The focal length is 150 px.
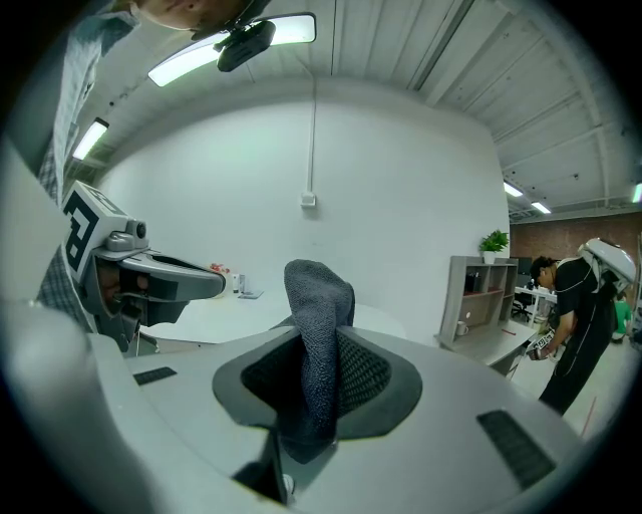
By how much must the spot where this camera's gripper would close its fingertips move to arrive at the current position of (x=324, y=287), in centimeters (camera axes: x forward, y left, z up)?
(1.2, -1.0, 2.7)

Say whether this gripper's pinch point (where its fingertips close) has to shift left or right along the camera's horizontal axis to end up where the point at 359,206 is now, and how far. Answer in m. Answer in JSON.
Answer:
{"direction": "right", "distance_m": 0.250}

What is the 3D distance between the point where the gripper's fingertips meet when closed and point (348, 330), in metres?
0.03

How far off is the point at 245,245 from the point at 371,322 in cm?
84.8

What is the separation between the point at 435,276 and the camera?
910 mm

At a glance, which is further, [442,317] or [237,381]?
[442,317]

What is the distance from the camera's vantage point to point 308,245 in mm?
914

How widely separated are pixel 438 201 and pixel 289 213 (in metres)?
1.05

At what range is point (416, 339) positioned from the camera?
928 mm

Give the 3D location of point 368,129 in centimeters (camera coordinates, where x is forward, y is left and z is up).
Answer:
(87.9, -34.7, 90.9)

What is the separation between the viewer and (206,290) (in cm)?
14.0

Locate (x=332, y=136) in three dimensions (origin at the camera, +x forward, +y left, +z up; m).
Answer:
(0.885, -0.083, 0.821)

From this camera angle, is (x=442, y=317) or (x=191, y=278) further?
(x=442, y=317)

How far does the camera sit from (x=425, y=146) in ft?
2.87

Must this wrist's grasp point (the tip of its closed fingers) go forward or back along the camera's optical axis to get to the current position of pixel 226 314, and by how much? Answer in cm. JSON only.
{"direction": "forward", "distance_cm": 45.9}

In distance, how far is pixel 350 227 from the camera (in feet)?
2.97

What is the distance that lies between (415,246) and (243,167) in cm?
129.1

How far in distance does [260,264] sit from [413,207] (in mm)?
1075

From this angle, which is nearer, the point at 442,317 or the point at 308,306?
the point at 308,306

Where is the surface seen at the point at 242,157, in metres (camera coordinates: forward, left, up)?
(0.898, 0.555, 0.698)

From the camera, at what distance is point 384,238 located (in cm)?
90.5

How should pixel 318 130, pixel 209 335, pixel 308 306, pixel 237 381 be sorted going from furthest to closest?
pixel 318 130 > pixel 209 335 > pixel 308 306 > pixel 237 381

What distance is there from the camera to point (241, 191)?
0.91m

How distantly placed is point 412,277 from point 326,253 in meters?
0.60

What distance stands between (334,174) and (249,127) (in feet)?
2.54

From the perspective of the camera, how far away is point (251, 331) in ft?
1.54

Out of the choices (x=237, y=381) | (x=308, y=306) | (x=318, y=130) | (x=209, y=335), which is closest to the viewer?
(x=237, y=381)
